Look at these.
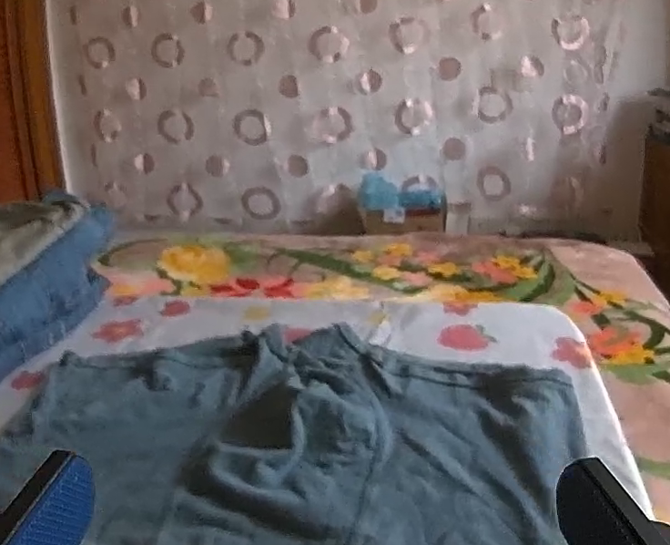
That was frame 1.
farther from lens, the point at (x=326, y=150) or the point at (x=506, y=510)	point at (x=326, y=150)
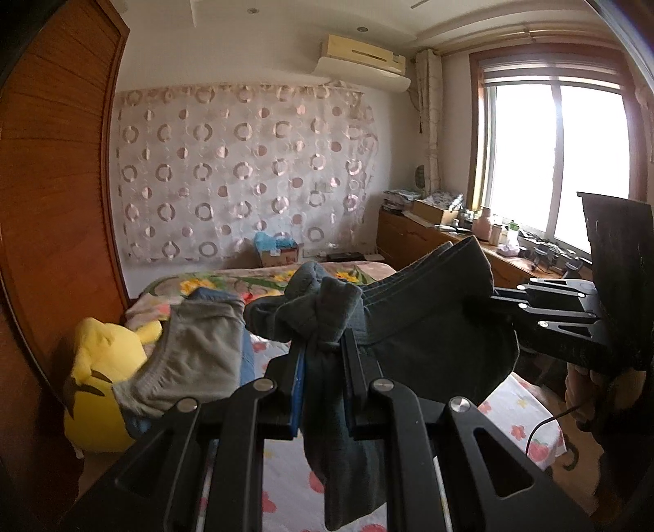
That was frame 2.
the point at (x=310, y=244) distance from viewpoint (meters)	2.22
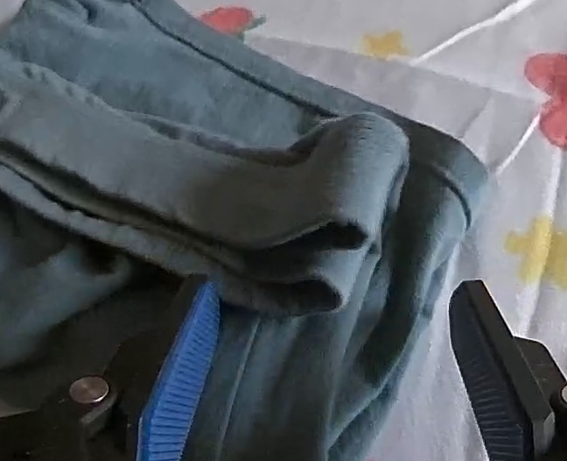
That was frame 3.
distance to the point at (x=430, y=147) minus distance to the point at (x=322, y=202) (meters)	0.03
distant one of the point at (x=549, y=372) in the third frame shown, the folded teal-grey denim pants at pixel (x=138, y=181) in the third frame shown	folded teal-grey denim pants at pixel (x=138, y=181) in the third frame shown
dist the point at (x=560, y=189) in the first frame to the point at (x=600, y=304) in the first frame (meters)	1.07
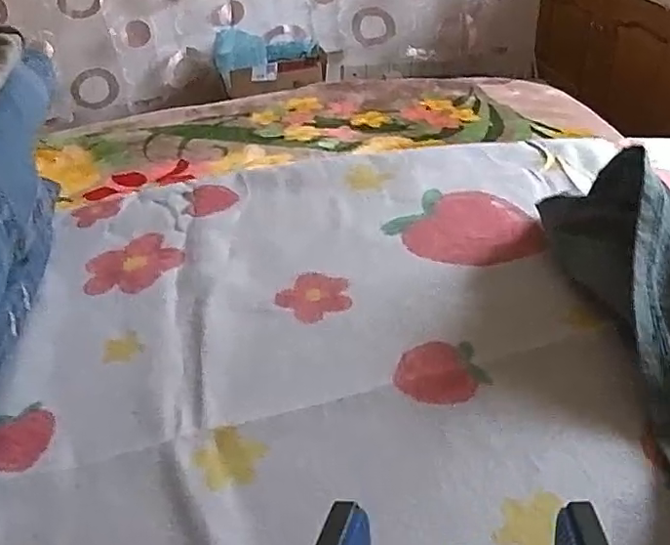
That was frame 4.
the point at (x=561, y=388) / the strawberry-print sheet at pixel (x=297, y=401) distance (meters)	0.10
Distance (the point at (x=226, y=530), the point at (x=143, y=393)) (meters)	0.07
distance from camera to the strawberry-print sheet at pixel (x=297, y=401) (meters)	0.21
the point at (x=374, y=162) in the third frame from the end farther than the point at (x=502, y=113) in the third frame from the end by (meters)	0.77
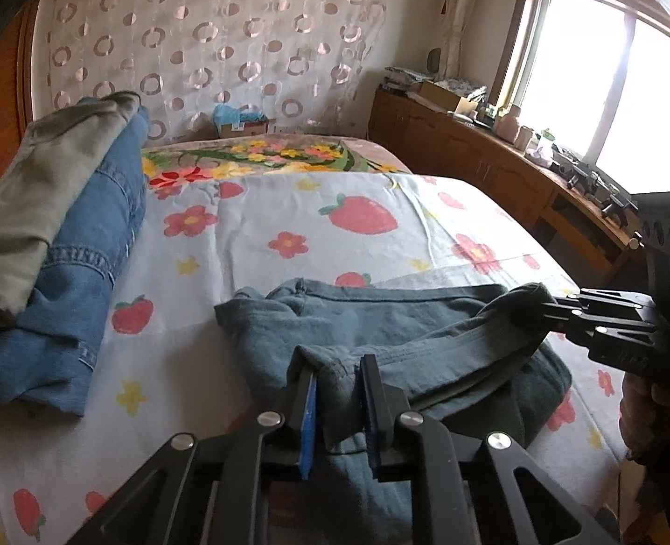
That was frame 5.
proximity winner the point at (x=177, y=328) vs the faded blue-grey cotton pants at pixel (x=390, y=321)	point at (x=177, y=328)
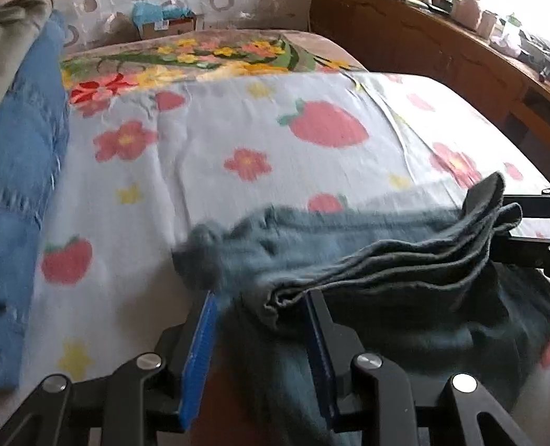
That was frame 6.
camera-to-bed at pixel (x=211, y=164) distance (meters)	0.23
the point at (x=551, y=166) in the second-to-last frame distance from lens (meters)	1.11
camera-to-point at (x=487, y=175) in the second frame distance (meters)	1.68
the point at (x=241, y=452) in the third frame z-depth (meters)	0.11
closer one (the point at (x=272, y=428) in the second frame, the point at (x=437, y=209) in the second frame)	point at (x=272, y=428) in the second frame
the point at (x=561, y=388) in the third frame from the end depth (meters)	0.21
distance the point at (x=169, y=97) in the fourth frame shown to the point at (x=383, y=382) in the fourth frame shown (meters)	1.89
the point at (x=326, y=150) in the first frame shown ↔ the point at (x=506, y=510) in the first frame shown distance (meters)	2.00
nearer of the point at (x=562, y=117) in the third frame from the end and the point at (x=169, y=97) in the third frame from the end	point at (x=562, y=117) in the third frame from the end
